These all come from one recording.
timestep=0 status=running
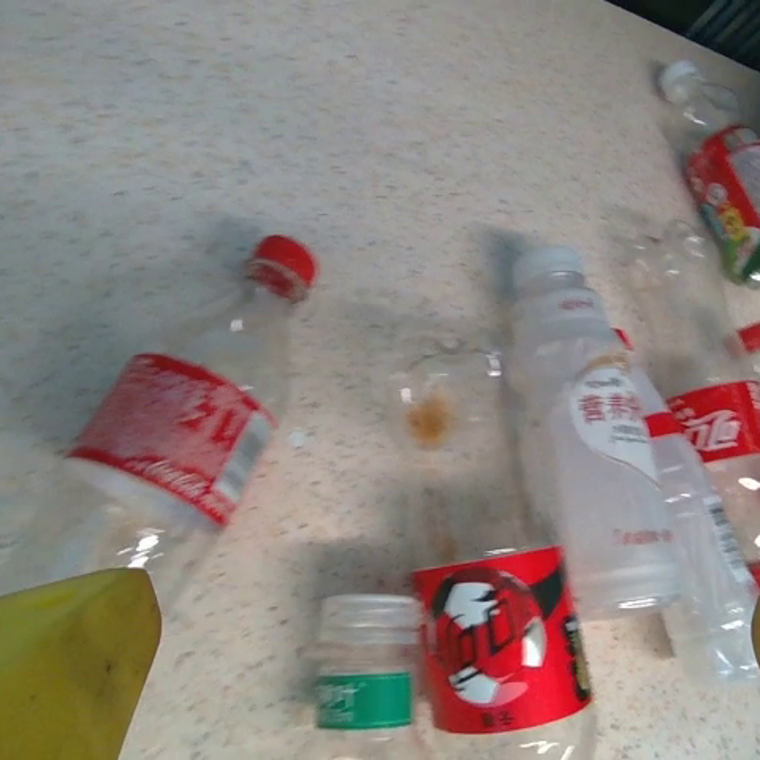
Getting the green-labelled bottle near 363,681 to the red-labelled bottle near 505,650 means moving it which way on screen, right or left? Right.
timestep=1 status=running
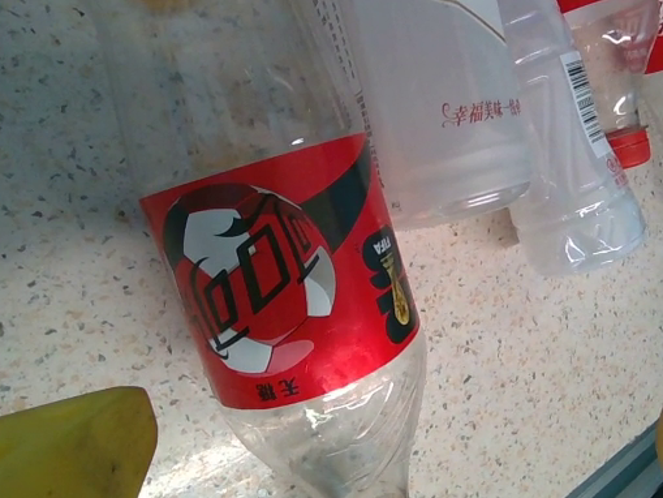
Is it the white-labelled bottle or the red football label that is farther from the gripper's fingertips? The white-labelled bottle.
